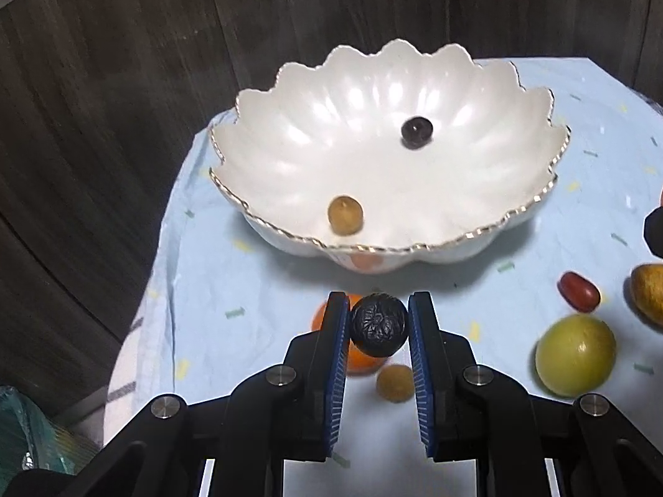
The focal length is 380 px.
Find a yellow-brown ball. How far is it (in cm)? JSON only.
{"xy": [345, 215], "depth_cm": 27.5}
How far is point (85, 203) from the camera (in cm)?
41.9
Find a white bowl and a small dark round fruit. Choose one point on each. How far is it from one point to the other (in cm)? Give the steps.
White bowl: pixel (283, 137), depth ~ 35.5 cm
Small dark round fruit: pixel (379, 323), depth ~ 11.8 cm
Difference across the image ~ 13.7 cm
Depth difference = 35.5 - 11.8 = 23.7 cm
Straight-line distance = sqrt(difference across the image**2 + depth difference**2) = sqrt(13.7**2 + 23.7**2) = 27.4 cm
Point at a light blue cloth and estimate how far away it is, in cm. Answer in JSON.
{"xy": [600, 131], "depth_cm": 36.2}
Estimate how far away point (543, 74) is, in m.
0.457
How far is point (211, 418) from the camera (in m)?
0.065
